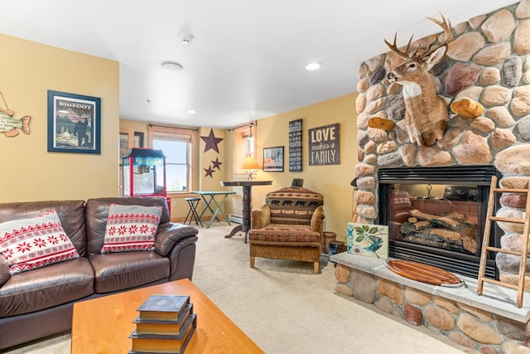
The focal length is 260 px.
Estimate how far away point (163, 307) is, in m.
1.070
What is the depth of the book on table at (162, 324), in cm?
103.2
